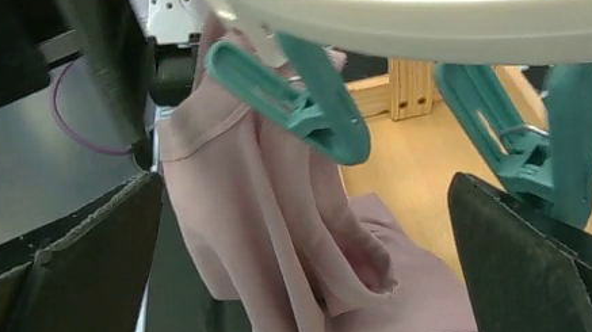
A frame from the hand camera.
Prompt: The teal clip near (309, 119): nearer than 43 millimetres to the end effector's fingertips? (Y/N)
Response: Y

